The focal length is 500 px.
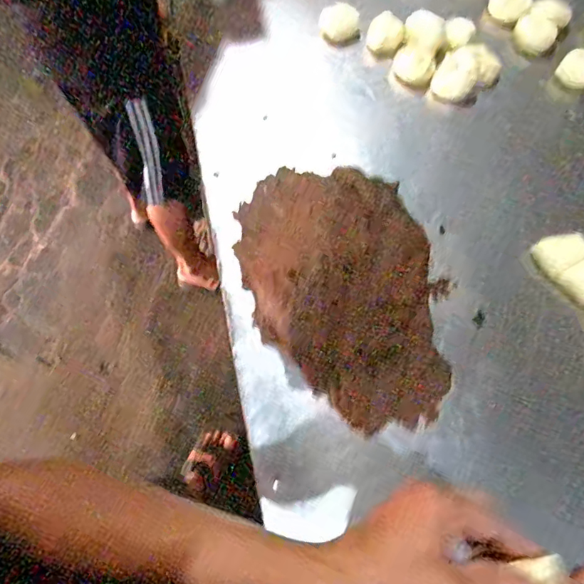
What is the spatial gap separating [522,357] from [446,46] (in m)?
0.451

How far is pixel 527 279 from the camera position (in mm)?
655

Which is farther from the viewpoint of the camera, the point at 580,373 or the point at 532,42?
the point at 532,42

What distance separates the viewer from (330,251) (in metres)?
0.575

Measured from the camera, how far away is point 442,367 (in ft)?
1.902

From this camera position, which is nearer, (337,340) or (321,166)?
(337,340)

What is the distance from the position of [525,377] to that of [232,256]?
0.370 meters

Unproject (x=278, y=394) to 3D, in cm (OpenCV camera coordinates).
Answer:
(-1.6, 11.8, 56.8)

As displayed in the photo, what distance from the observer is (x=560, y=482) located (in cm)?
50.1

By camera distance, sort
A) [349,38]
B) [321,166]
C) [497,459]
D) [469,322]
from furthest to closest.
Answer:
[349,38] → [321,166] → [469,322] → [497,459]

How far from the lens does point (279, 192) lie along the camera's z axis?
2.214ft

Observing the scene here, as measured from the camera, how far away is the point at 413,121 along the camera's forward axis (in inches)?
29.27

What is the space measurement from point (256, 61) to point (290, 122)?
0.388ft

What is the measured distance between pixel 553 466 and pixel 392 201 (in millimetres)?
330

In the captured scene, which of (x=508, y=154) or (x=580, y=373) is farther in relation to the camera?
(x=508, y=154)

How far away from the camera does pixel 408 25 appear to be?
0.777m

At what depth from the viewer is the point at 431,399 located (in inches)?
22.37

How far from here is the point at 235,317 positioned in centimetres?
60.4

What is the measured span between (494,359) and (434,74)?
1.369 feet

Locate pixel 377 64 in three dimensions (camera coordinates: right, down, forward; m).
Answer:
(0.121, -0.329, 0.778)

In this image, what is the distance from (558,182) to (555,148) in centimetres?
5.8

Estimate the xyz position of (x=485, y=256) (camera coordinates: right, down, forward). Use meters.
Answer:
(0.242, -0.043, 0.668)

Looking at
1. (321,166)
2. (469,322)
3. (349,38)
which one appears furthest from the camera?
(349,38)
